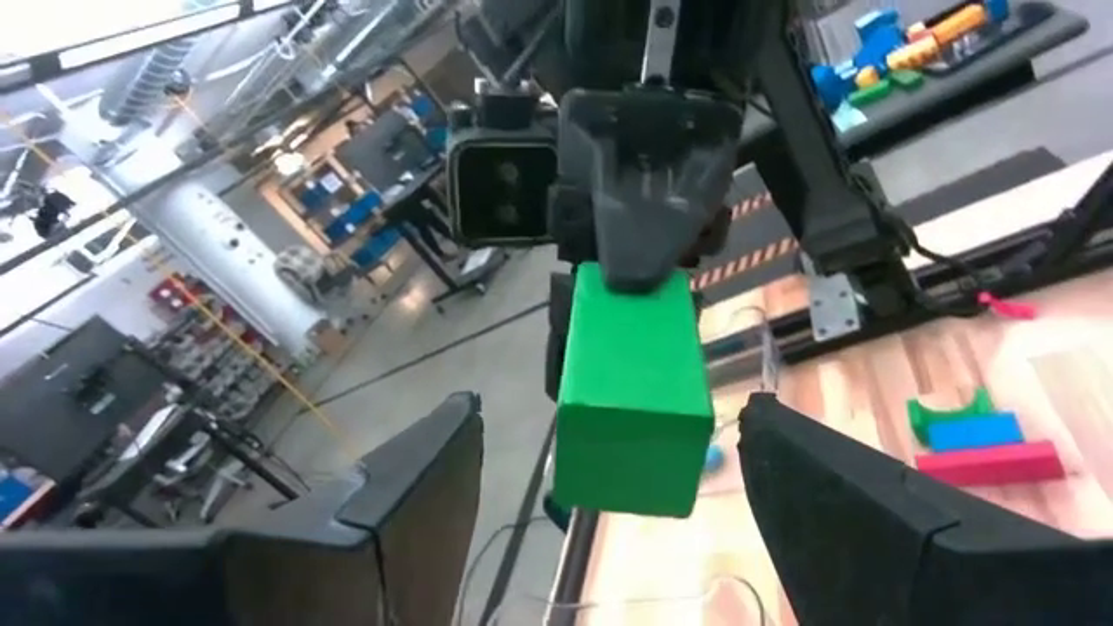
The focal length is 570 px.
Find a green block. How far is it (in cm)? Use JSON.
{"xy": [630, 395], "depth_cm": 10.7}
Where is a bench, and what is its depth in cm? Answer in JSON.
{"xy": [1044, 372], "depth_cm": 46.9}
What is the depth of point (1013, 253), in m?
0.567
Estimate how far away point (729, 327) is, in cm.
77.6
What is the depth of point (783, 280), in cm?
77.9
